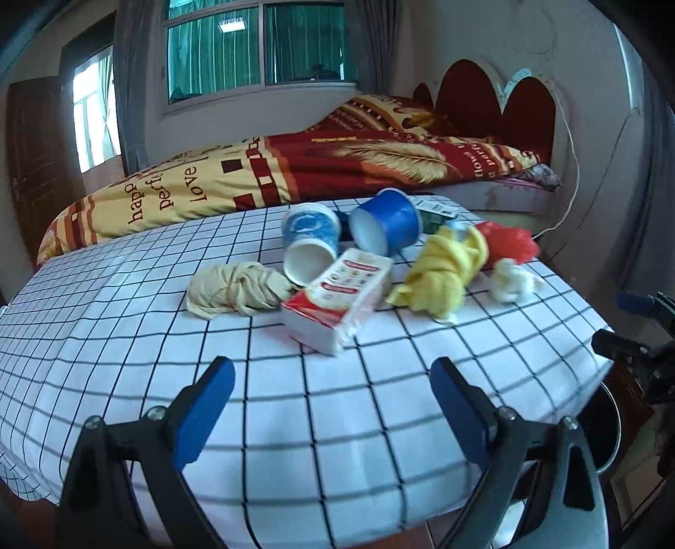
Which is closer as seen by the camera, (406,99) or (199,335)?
(199,335)

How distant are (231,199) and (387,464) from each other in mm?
561

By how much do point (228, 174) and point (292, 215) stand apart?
0.329 metres

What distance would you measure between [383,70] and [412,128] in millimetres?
890

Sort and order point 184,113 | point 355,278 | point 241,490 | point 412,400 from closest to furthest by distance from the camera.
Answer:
point 241,490 → point 412,400 → point 355,278 → point 184,113

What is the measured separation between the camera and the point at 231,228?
433 millimetres

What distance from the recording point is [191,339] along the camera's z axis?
217 mm

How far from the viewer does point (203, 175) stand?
493 millimetres

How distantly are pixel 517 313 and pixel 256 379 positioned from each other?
258 mm

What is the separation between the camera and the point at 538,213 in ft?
2.422

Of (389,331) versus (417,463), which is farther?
(389,331)

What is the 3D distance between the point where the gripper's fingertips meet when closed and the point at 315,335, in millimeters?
65

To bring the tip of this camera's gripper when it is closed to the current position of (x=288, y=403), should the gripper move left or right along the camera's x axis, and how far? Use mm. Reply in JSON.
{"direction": "left", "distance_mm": 29}

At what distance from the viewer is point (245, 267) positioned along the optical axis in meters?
0.244

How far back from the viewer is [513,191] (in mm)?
663

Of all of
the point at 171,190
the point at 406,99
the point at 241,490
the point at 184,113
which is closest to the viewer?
the point at 241,490

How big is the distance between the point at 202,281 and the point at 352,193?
0.425 meters

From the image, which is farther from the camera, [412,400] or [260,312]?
[260,312]

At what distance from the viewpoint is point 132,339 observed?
0.211 metres

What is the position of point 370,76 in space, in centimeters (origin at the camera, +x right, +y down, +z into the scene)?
(30.6, -161.3, 146.0)

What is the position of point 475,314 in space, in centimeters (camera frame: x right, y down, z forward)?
(14.3, 2.6, 22.3)

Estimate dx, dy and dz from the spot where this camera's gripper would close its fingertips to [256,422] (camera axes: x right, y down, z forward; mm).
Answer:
(-50, 57, 21)

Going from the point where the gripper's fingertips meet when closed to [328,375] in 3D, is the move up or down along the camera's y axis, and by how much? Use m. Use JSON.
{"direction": "down", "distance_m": 0.031}

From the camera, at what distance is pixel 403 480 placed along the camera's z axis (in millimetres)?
115

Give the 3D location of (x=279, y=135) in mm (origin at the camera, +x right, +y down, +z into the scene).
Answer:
(-245, -729, 1061)

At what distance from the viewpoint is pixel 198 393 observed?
0.079 metres

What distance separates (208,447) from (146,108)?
2.353 m
